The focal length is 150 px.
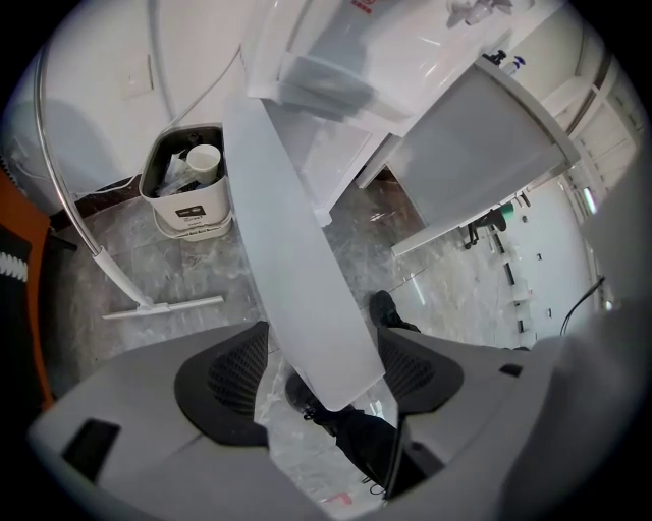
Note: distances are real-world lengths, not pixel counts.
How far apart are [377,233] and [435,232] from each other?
0.259 meters

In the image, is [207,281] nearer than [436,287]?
Yes

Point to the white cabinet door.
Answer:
(295, 265)

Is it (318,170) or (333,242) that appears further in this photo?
(333,242)

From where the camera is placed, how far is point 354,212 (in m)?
0.688

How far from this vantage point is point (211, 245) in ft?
1.291

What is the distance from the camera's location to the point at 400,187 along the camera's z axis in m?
1.009

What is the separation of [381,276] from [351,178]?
40.3 cm

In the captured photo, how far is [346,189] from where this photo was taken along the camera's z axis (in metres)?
0.726

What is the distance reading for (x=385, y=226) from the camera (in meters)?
0.751

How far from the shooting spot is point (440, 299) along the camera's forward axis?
0.759m

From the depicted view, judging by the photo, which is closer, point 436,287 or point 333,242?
point 333,242

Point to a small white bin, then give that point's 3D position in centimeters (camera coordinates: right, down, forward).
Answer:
[188,193], at (-25.4, -11.6, 21.4)

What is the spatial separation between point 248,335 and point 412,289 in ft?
2.502

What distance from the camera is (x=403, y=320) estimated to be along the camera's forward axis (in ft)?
1.937

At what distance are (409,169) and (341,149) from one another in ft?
1.227

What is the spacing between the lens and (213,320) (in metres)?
0.334

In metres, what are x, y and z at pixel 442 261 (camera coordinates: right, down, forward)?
(0.788, 0.028, 0.913)

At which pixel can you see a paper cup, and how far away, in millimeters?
[204,160], 247 millimeters

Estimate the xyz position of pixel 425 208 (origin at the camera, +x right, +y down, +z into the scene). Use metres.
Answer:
(0.396, -0.198, 0.548)
